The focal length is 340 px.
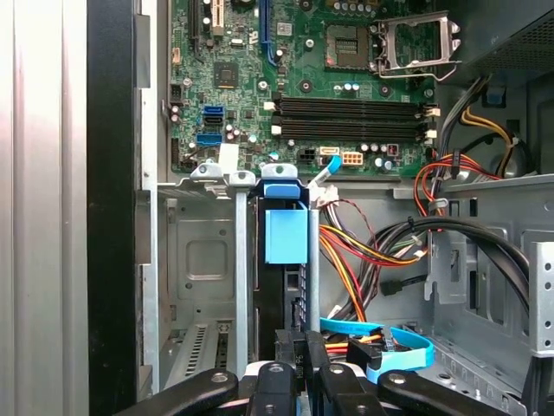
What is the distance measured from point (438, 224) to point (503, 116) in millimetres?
169

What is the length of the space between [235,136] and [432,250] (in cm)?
19.4

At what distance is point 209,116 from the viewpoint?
29.8 centimetres

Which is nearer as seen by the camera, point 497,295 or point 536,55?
point 536,55

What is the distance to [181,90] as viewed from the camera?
0.971ft

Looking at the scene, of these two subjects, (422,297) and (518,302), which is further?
(422,297)

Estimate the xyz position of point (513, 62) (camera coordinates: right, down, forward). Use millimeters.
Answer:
(206, -130, 294)

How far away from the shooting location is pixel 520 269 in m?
0.220

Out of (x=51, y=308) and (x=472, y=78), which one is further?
(x=472, y=78)

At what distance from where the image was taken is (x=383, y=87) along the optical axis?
32.3 cm

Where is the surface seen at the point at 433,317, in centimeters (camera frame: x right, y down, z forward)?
(15.8, 10.6, 34.5)

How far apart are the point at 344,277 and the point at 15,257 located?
0.942 ft

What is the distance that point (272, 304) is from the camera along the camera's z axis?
17.1 cm

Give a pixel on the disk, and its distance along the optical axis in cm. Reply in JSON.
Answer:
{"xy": [286, 290], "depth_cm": 17.3}

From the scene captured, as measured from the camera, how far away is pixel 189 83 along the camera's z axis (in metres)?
0.299

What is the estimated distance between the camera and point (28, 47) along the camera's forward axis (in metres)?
0.302

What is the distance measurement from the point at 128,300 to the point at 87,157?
62mm

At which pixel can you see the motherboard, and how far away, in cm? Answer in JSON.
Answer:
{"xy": [346, 113], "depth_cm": 31.3}

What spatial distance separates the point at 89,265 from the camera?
0.460 feet
